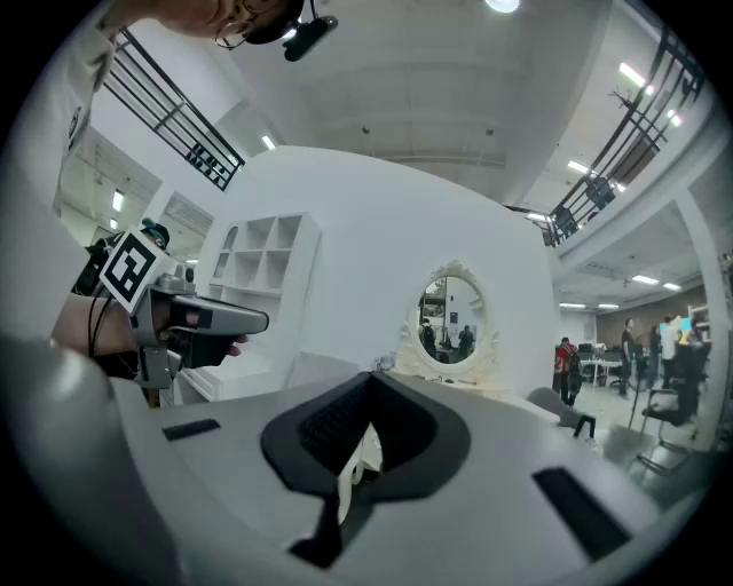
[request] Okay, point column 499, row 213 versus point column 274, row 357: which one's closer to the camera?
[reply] point column 274, row 357
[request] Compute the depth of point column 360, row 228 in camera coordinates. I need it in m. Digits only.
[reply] 1.39
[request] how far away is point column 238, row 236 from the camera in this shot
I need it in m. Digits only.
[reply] 1.38
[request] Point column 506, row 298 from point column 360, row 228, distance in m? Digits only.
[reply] 1.22
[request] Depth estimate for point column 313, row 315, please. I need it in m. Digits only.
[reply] 1.28
